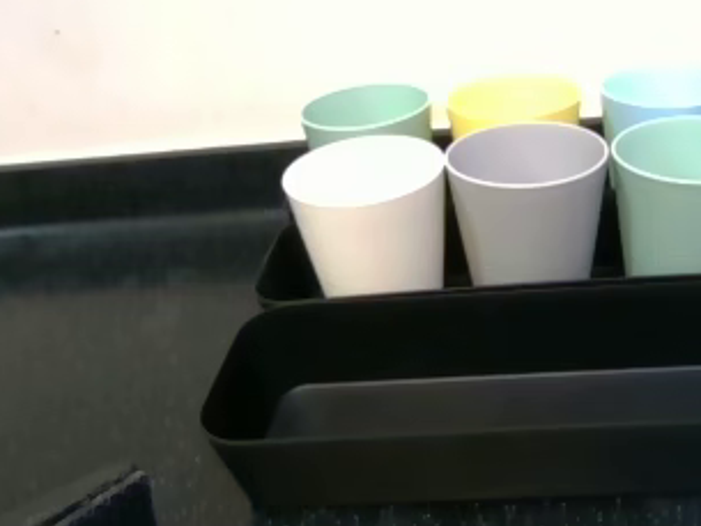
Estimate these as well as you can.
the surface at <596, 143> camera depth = 34.5 cm
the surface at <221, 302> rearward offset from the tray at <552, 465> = 18.2 cm
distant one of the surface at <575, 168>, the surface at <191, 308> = the surface at <191, 308>
